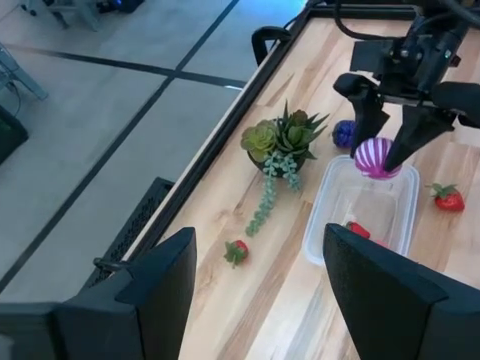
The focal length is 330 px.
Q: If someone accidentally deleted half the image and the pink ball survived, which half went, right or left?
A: left
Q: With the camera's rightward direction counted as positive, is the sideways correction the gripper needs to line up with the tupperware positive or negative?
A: positive
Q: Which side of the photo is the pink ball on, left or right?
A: right
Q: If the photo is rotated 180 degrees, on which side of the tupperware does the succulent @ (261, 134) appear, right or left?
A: right
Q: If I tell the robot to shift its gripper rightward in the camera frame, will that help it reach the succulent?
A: yes
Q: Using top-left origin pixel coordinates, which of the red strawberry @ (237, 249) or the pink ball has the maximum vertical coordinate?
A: the red strawberry
